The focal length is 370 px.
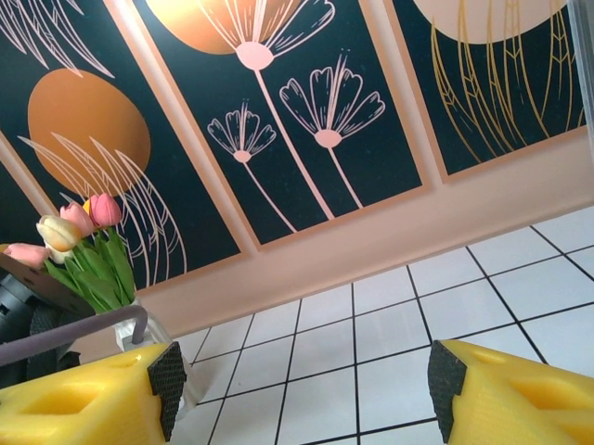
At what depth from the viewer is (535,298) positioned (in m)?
0.443

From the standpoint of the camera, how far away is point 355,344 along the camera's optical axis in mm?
508

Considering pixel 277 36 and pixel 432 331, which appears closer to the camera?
pixel 432 331

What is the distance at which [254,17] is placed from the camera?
0.544 metres

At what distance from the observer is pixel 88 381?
7.1cm

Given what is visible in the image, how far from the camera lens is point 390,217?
0.640 metres

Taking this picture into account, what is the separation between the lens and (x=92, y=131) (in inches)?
25.41

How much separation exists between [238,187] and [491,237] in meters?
0.436

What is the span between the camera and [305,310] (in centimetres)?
63.9

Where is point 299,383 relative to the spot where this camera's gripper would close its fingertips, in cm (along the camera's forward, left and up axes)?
(39.5, -0.1, -17.5)

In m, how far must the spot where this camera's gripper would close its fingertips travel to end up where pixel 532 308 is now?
0.442

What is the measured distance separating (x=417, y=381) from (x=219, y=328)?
418 mm

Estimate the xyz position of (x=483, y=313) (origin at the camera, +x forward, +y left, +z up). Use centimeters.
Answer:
(45.7, -23.4, -11.0)

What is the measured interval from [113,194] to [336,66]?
0.465 meters

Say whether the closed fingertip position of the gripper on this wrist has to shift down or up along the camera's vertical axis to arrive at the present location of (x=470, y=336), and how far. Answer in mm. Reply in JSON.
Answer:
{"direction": "down", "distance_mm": 97}

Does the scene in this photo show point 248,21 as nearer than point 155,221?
Yes

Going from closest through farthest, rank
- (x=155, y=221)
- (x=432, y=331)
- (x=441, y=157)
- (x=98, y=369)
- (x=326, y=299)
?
(x=98, y=369), (x=432, y=331), (x=441, y=157), (x=326, y=299), (x=155, y=221)

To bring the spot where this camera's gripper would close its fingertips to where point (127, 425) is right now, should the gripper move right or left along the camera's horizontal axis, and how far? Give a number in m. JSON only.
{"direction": "left", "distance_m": 0.033}

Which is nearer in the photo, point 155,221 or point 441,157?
point 441,157

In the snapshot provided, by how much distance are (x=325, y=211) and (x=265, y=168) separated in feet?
0.423

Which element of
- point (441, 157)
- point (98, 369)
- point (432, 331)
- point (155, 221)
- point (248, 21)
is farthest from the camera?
point (155, 221)

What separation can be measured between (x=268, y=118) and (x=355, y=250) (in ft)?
0.917

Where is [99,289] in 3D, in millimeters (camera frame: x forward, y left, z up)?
(454, 245, -79)

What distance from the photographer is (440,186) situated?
0.609 meters

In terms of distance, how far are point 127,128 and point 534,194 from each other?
27.35 inches

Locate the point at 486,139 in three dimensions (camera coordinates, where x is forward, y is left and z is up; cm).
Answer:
(57.3, -29.9, 13.7)

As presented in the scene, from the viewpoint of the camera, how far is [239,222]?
0.680 meters
